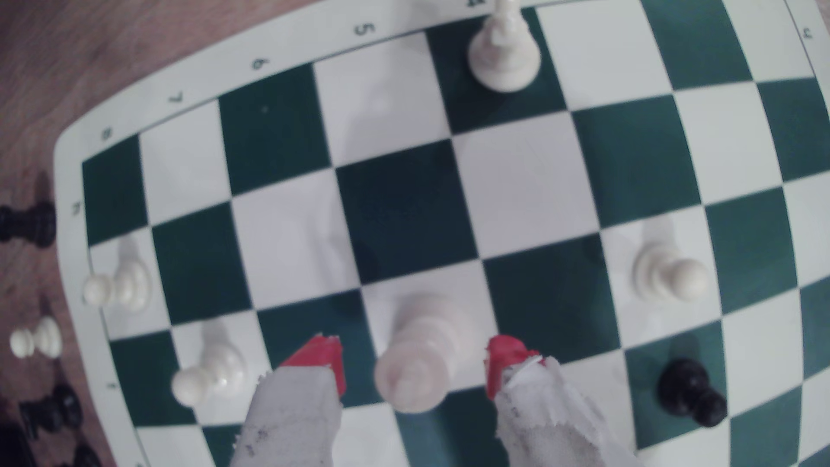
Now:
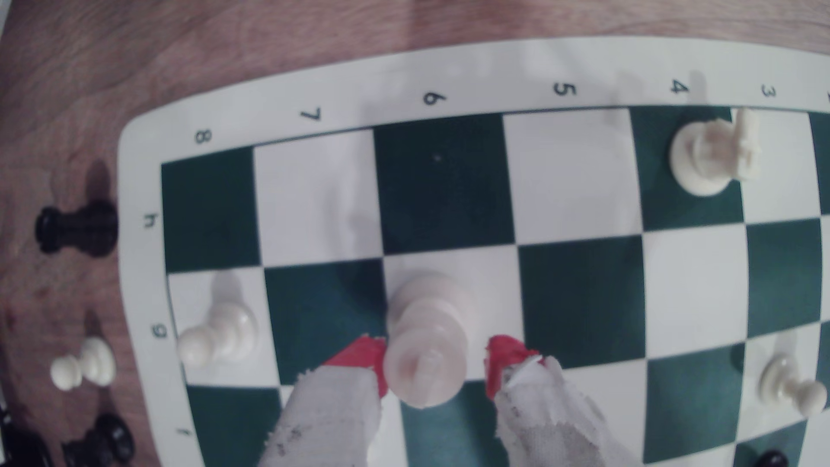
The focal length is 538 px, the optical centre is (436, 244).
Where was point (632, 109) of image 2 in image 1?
[427, 32]
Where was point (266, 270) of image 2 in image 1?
[152, 228]
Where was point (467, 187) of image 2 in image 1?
[289, 127]
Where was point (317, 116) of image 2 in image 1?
[179, 98]
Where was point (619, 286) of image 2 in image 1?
[435, 190]
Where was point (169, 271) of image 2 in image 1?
[90, 246]
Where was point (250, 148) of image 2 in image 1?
[138, 135]
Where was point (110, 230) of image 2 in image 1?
[50, 223]
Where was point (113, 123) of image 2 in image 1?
[50, 141]
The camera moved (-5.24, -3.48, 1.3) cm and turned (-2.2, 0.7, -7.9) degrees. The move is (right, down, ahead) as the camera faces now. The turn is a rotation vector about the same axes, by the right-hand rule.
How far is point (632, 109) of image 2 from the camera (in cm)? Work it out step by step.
Same point in image 1: (427, 32)
Lens distortion: too large to triangulate
Depth ≈ 14.5 cm
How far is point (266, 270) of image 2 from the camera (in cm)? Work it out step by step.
Same point in image 1: (152, 228)
Lens distortion: too large to triangulate
Depth ≈ 15.6 cm
